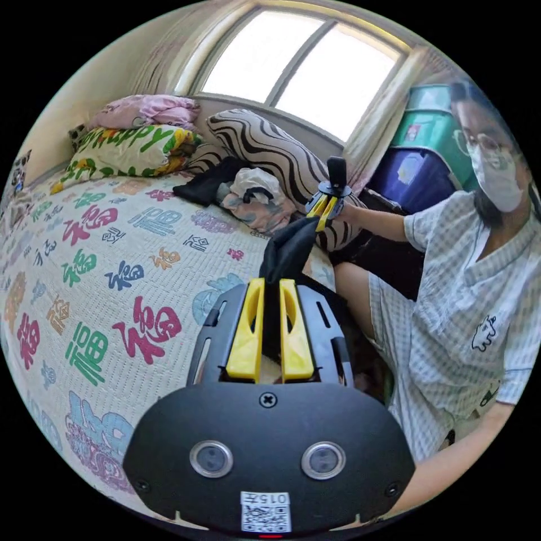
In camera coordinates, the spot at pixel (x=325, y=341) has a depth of 7.2 cm.
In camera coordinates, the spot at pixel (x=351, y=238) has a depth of 63.7 cm.
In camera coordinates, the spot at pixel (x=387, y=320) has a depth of 41.4 cm.
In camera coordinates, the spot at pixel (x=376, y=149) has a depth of 67.2 cm.
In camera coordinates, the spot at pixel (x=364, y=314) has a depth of 48.0 cm.
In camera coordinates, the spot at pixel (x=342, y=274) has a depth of 57.6 cm.
